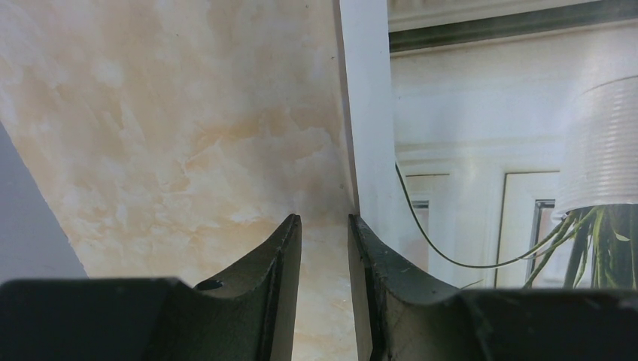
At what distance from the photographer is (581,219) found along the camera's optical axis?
0.126 metres

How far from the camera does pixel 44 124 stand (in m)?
0.177

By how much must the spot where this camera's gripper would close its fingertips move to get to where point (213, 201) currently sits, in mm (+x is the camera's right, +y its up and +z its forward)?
(-58, 9, 19)

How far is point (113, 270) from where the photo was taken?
0.210 meters

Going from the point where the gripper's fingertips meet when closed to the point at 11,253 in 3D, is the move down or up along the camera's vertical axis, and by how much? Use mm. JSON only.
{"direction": "down", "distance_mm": 32}

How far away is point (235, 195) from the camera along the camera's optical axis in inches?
6.42

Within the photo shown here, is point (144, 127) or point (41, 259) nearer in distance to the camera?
point (144, 127)

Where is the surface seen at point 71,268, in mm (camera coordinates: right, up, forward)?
(-174, -60, 220)

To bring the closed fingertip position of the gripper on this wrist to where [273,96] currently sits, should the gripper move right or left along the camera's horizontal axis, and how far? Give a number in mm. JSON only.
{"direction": "left", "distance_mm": 22}

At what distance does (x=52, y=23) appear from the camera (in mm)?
152

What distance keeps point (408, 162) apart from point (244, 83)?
0.078 meters

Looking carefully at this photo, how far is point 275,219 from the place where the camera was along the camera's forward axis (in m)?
0.162

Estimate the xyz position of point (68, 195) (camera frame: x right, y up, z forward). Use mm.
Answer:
(-154, -9, 194)

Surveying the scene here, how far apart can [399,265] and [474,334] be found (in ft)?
0.187

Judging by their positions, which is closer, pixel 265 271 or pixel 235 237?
pixel 265 271

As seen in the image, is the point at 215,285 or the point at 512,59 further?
the point at 512,59

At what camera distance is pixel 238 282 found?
74 millimetres

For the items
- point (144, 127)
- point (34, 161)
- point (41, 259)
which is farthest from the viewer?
point (41, 259)

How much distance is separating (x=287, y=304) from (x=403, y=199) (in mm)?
73

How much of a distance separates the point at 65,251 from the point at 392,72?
236 millimetres

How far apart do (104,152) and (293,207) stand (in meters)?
0.109

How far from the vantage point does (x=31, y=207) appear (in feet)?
0.675

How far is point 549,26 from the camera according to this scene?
0.348 ft

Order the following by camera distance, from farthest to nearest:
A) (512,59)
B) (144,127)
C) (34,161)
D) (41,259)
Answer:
(41,259) → (34,161) → (144,127) → (512,59)

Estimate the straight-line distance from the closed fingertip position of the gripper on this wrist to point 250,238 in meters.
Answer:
0.046

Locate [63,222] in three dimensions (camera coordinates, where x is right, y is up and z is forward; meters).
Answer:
(-0.166, -0.027, 0.204)

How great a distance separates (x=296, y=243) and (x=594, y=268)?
121 mm
